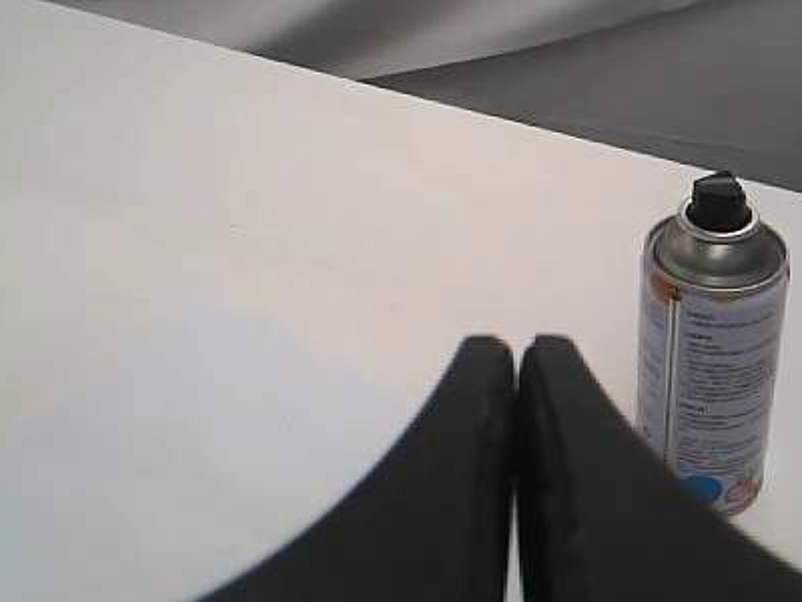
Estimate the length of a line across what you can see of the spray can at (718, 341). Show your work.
Physical size ≈ 6.0 cm
Opposite edges: (638, 331), (779, 350)
Size in the image = √((779 − 638)² + (350 − 331)²) = 142 px
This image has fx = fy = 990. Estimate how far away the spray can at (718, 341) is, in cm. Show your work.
Depth = focal length × physical size ÷ size in the image = 990 × 6.0 ÷ 142 = 41.8 cm
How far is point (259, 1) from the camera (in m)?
1.239
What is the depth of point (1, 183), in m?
0.770
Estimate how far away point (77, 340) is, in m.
0.600
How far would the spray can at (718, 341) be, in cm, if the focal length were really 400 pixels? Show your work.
Depth = focal length × physical size ÷ size in the image = 400 × 6.0 ÷ 142 = 16.9 cm
